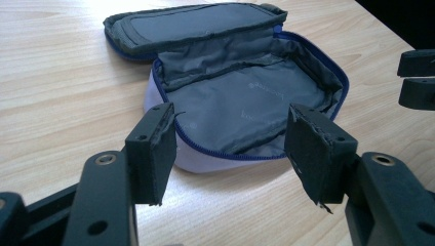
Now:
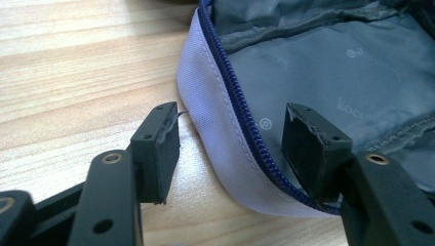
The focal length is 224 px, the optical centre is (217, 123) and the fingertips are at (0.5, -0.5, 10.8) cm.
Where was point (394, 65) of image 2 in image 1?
[279, 90]
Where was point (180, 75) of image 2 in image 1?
[144, 104]
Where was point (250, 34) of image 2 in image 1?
[187, 78]
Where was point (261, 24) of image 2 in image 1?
[194, 72]
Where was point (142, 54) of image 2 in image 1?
[122, 94]
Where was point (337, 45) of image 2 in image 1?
[242, 81]
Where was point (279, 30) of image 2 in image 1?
[204, 75]
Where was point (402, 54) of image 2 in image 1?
[285, 84]
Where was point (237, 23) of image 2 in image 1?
[179, 73]
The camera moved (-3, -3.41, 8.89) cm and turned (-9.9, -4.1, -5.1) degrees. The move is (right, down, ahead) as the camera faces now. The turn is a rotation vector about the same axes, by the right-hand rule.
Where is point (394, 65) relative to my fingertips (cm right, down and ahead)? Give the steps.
Same point in image 1: (279, 90)
Lens distortion: small
With the camera's turn undone = (279, 90) rotated by (9.9, 4.1, 5.1) degrees = (304, 55)
Parallax in x = 304 − 394 = -90 px
Pixels from centre = 304 − 217 = 87 px
Depth = (focal length × move right − pixels from centre × move ahead) ÷ parallax = (224 × (-3) − 87 × 8.89) ÷ (-90) = (-672 − 773.43) ÷ (-90) = -1445.43 ÷ (-90) = 16.1 cm
Right of the camera ≈ 12.9 cm
Down from the camera ≈ -4.2 cm
From the fingertips = (right, down, depth) − fingertips = (12.9, -4.2, 16.1) − (0.5, -0.5, 10.8) = (12.4, -3.7, 5.3) cm
Between the fingers? no
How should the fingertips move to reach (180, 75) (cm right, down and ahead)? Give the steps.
Same point in image 1: (144, 104)
Lens distortion: small
With the camera's turn undone = (144, 104) rotated by (9.9, 4.1, 5.1) degrees = (163, 59)
Parallax in x = 163 − 180 = -17 px
Pixels from centre = 163 − 217 = -54 px
Depth = (focal length × move right − pixels from centre × move ahead) ÷ parallax = (224 × (-3) − (-54) × 8.89) ÷ (-17) = (-672 − (-480.06)) ÷ (-17) = -191.94 ÷ (-17) = 11.3 cm
Right of the camera = (x − centre x) × depth ÷ focal length = (180 − 217) × 11.3 ÷ 224 = -1.9 cm
Down from the camera = (y − centre y) × depth ÷ focal length = (75 − 123) × 11.3 ÷ 224 = -2.4 cm
From the fingertips = (right, down, depth) − fingertips = (-1.9, -2.4, 11.3) − (0.5, -0.5, 10.8) = (-2.4, -1.9, 0.5) cm
Between the fingers? maybe
